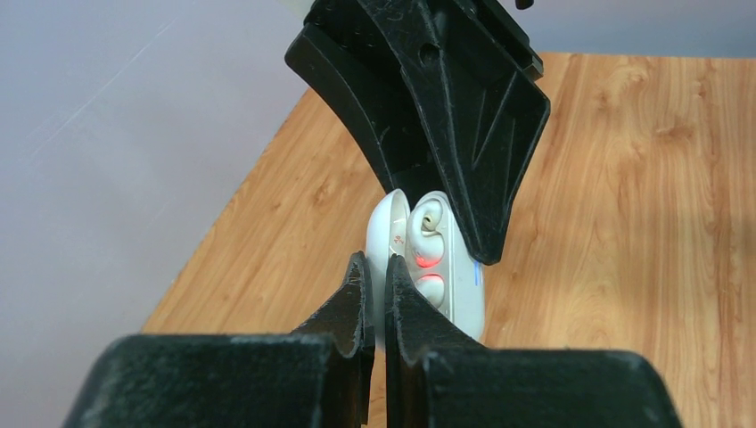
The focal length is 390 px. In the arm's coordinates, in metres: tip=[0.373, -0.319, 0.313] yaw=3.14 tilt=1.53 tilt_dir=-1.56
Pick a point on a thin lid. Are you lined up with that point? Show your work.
Thin lid: pixel (389, 234)
Spot straight below the gripper: (381, 262)
Gap right in the image: about 0.006 m
Gap up in the image: about 0.005 m
Image right, in the arm's axes = (cos(yaw), sin(yaw)) = (cos(3.14), sin(3.14)) = (-1.000, 0.002)
Image up, in the arm's axes = (-sin(yaw), cos(yaw)) = (-0.002, -1.000)
Move = gap right * image right + gap up * image up = 0.006 * (-1.000, 0.002) + 0.005 * (-0.002, -1.000) = (-0.006, -0.005) m
Target = tip + move = (0.373, -0.319) + (-0.006, -0.005) = (0.367, -0.324) m
Length of the move = sqrt((-0.006)^2 + (-0.005)^2) = 0.008 m
Lined up (within 0.02 m)? 0.008 < 0.02, so yes
